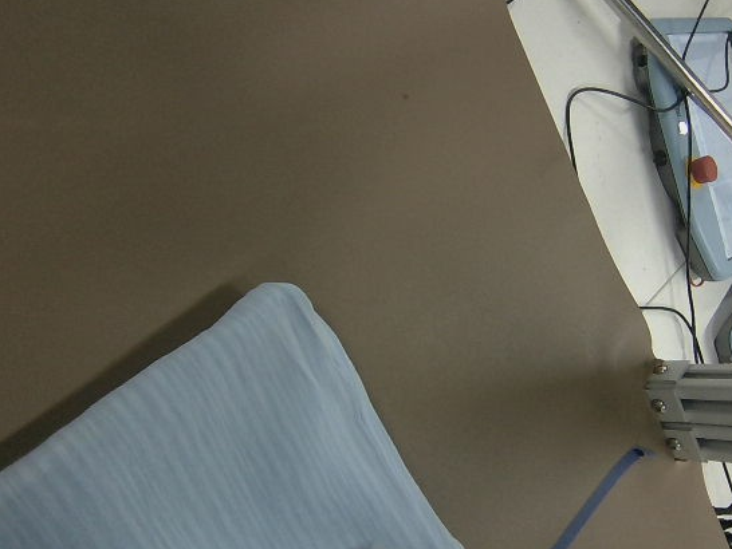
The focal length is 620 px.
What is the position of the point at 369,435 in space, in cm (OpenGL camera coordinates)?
(0.2, -7.8, -30.0)

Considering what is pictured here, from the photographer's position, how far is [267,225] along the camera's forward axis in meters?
0.287

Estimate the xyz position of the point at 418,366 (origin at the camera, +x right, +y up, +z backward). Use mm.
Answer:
(28, -48, -326)

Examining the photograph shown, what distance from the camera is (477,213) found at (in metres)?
0.366

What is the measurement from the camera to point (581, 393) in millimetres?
399

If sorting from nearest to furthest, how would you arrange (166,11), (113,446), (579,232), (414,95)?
(113,446) → (166,11) → (414,95) → (579,232)

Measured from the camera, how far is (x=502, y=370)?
14.18 inches

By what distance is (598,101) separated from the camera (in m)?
0.639

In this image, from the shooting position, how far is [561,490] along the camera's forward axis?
0.376 m

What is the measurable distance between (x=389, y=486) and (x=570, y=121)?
439mm

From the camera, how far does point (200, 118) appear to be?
0.274 meters

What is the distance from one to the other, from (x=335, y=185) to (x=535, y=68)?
361 mm

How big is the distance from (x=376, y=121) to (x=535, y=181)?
0.127 metres

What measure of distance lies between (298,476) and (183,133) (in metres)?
0.158

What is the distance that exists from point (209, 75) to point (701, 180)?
567mm

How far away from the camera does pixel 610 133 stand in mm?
644

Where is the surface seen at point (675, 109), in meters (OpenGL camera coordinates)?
(0.332, 0.178, -0.659)

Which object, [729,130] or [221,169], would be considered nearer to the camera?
[221,169]

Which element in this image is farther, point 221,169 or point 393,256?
point 393,256

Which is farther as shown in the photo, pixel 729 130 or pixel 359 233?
pixel 729 130

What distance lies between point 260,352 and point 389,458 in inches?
3.37

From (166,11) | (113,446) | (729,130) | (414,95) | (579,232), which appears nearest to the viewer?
(113,446)

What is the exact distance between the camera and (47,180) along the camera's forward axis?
0.237m
